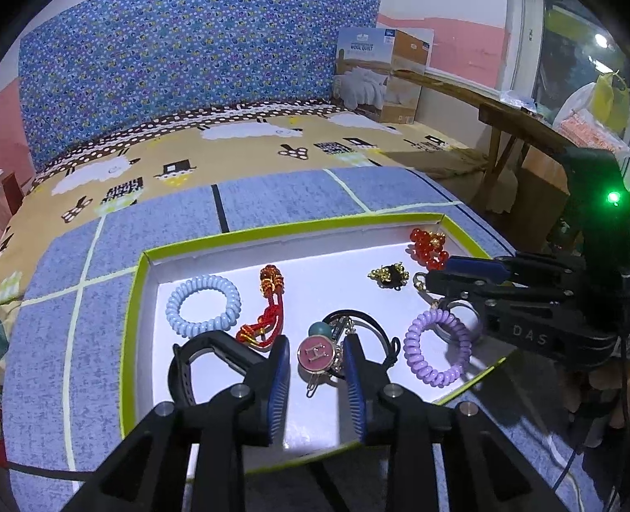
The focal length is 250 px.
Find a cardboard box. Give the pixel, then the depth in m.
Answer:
(380, 75), 0.950 m

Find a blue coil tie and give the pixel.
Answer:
(203, 300)

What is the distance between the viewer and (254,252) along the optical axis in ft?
0.633

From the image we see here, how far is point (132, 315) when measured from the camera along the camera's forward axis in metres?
0.121

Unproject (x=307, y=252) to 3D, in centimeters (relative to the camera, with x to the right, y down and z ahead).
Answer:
(-0.6, -0.3, 21.0)

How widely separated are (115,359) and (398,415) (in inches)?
6.80

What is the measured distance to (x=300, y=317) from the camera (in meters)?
0.167

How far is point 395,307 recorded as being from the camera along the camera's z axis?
7.11 inches

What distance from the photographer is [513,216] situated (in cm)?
93.3

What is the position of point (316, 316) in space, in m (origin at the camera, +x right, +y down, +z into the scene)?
(0.001, 0.041, 0.169)

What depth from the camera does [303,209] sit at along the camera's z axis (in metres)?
0.267

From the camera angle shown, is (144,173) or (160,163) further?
(160,163)

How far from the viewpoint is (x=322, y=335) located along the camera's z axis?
12.6cm

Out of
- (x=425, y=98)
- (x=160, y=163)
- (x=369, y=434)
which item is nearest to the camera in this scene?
(x=369, y=434)

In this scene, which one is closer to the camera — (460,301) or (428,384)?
(428,384)

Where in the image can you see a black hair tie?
(384, 335)

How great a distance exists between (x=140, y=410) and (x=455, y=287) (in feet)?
0.675

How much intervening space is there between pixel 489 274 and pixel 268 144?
0.649 metres

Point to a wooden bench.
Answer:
(517, 120)

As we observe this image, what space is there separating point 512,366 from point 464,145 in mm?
1256

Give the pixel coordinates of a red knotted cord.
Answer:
(272, 306)

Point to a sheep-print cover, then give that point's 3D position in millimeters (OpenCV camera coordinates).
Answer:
(236,157), at (-191, -244, 573)

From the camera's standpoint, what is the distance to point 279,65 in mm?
1036
